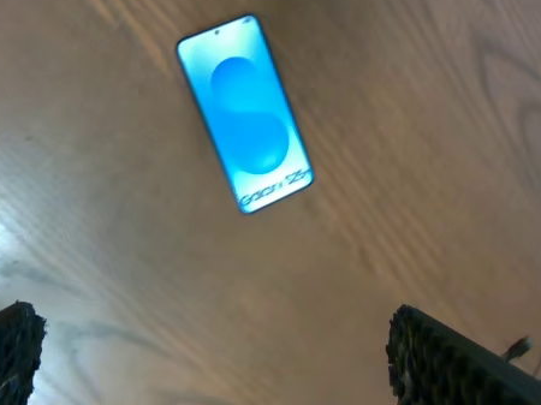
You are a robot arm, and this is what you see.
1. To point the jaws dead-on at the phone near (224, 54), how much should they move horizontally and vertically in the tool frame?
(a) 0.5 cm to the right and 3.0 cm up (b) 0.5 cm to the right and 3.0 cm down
a
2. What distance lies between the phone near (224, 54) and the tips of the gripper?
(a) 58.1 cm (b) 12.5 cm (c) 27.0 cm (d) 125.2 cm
c
